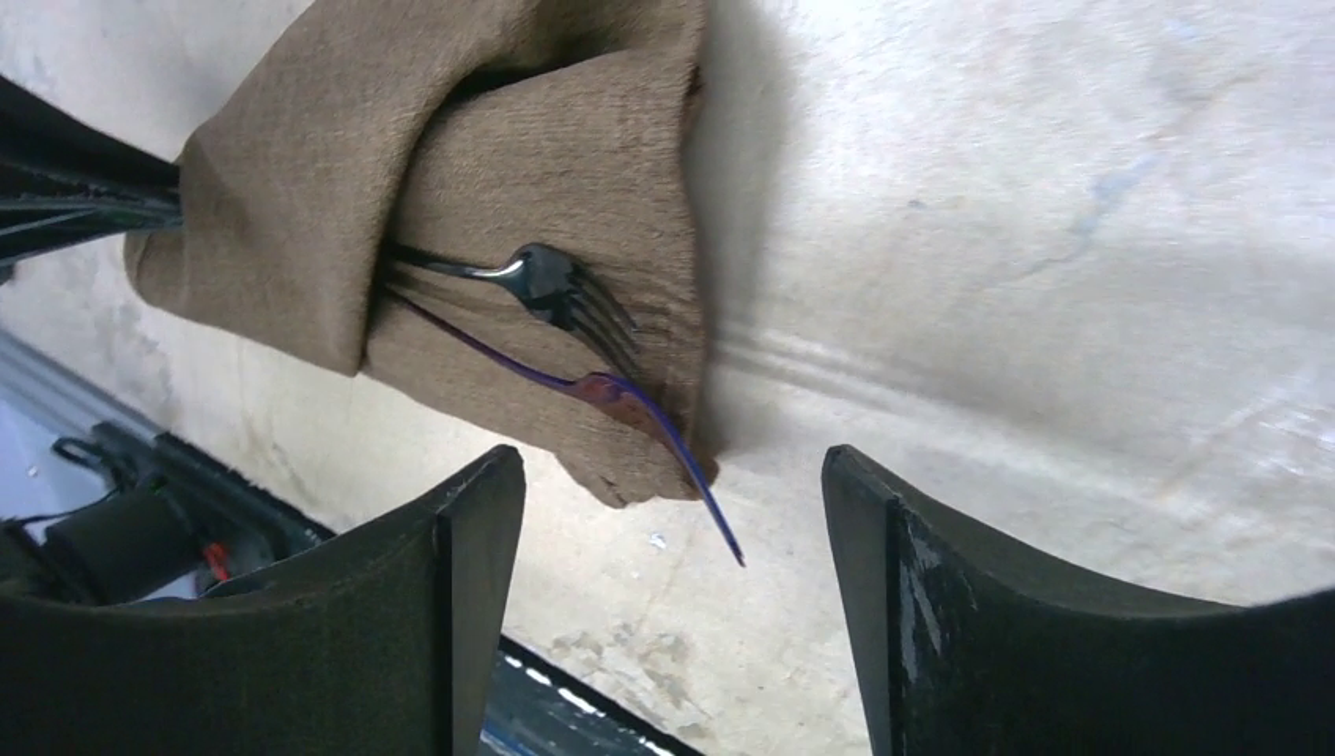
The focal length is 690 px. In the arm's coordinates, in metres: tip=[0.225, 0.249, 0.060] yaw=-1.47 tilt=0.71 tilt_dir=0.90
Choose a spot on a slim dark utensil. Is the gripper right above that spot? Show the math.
Slim dark utensil: at (600, 389)
Going straight down, the gripper lands at: (769, 382)
Error right in the picture ~ -0.041 m
Error up in the picture ~ -0.003 m
Picture right, in the arm's axes = (cos(yaw), sin(yaw)) = (cos(-1.47), sin(-1.47)) = (0.101, -0.995)
Picture up, in the arm's axes = (-sin(yaw), cos(yaw)) = (0.995, 0.101)
Move = error right * picture right + error up * picture up = -0.041 * (0.101, -0.995) + (-0.003) * (0.995, 0.101) = (-0.007, 0.040) m
New position = tip + move = (0.225, 0.249) + (-0.007, 0.040) = (0.218, 0.289) m
Length of the move = sqrt((-0.007)**2 + 0.040**2) = 0.041 m
Lined up (within 0.02 m)? 0.041 >= 0.02, so no
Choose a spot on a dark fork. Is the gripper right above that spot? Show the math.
Dark fork: at (543, 276)
Going straight down, the gripper lands at: (769, 382)
Error right in the picture ~ -0.053 m
Error up in the picture ~ 0.029 m
Picture right, in the arm's axes = (cos(yaw), sin(yaw)) = (cos(-1.47), sin(-1.47)) = (0.101, -0.995)
Picture up, in the arm's axes = (-sin(yaw), cos(yaw)) = (0.995, 0.101)
Move = error right * picture right + error up * picture up = -0.053 * (0.101, -0.995) + 0.029 * (0.995, 0.101) = (0.024, 0.056) m
New position = tip + move = (0.225, 0.249) + (0.024, 0.056) = (0.249, 0.305) m
Length of the move = sqrt(0.024**2 + 0.056**2) = 0.061 m
Lined up (within 0.02 m)? 0.061 >= 0.02, so no
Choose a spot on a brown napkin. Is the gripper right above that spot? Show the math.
Brown napkin: at (460, 126)
Going straight down, the gripper lands at: (769, 382)
Error right in the picture ~ -0.075 m
Error up in the picture ~ 0.065 m
Picture right, in the arm's axes = (cos(yaw), sin(yaw)) = (cos(-1.47), sin(-1.47)) = (0.101, -0.995)
Picture up, in the arm's axes = (-sin(yaw), cos(yaw)) = (0.995, 0.101)
Move = error right * picture right + error up * picture up = -0.075 * (0.101, -0.995) + 0.065 * (0.995, 0.101) = (0.057, 0.081) m
New position = tip + move = (0.225, 0.249) + (0.057, 0.081) = (0.282, 0.330) m
Length of the move = sqrt(0.057**2 + 0.081**2) = 0.099 m
Lined up (within 0.02 m)? 0.099 >= 0.02, so no
